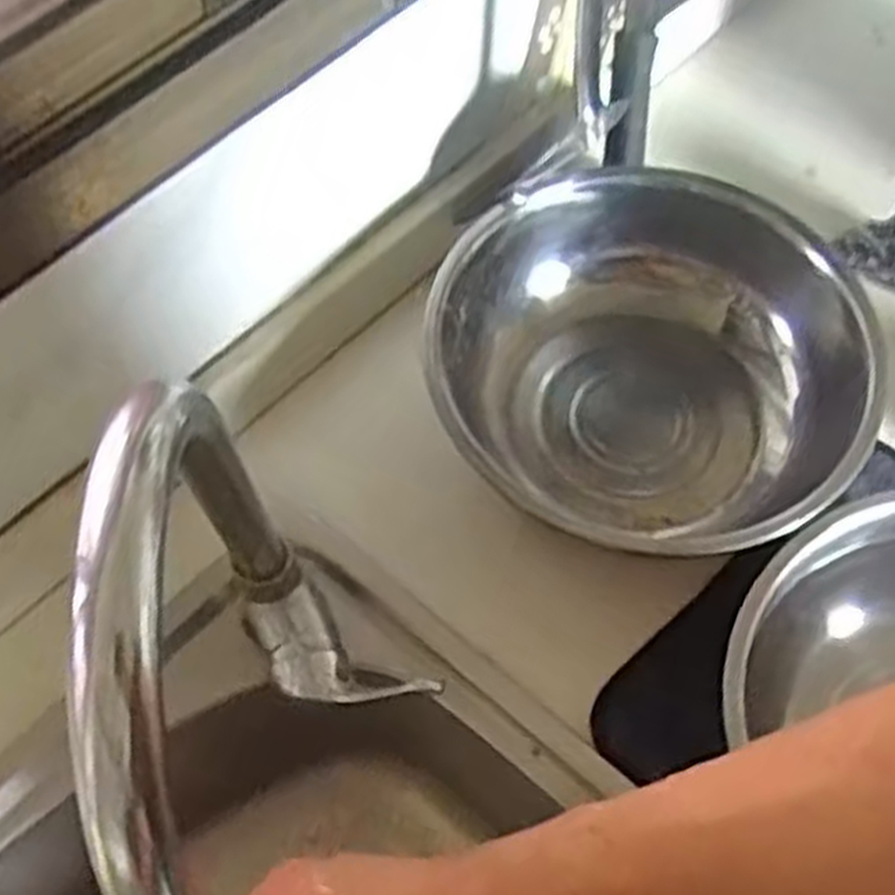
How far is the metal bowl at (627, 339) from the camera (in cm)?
68.6
